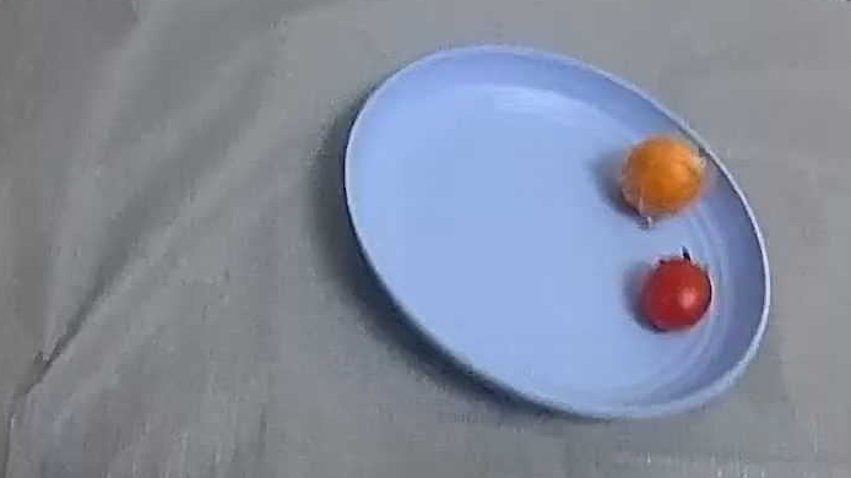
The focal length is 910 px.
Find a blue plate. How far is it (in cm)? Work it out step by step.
Position in the image: (487, 212)
Opposite edges: (371, 97), (743, 368)
Apparent size = √((743 - 371)² + (368 - 97)²) = 460 px
Physical size ≈ 19.7 cm
Depth = focal length × physical size / apparent size = 910 × 19.7 / 460 = 39.0 cm
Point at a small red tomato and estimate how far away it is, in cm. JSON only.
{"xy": [677, 289], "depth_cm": 37.5}
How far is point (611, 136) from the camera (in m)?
0.432
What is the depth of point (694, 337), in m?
0.382
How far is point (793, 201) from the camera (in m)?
0.452
